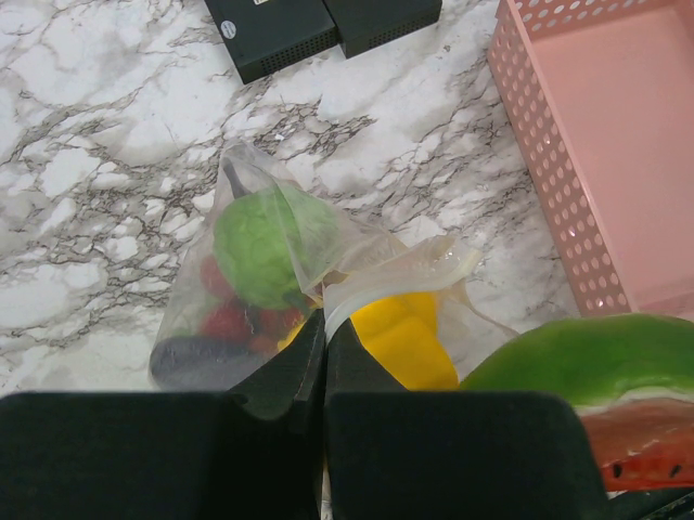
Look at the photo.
In camera coordinates, the surface at (x=363, y=22) has a depth of 0.390 m.
Going straight from the surface at (x=627, y=360) to the surface at (x=363, y=22) covers 0.377 m.
Of the surface at (x=627, y=360) and the surface at (x=30, y=18), the one nearer the lens is the surface at (x=627, y=360).
From the lens, the surface at (x=442, y=200) is about 0.383 m away.
The photo places the surface at (x=202, y=116) at a depth of 0.403 m.
The surface at (x=46, y=286) sits 0.377 m from the camera.
From where the picture was taken, the surface at (x=671, y=171) is about 0.381 m away.
